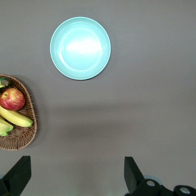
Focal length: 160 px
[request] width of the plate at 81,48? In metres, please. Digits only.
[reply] 0.198
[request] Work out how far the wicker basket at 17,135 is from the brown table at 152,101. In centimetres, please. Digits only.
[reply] 50.6
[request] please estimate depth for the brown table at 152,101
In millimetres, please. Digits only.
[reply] 561
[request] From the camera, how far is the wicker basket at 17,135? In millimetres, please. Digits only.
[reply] 584
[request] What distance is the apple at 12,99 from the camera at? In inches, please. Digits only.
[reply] 20.2
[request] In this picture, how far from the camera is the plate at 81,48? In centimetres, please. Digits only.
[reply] 52.8
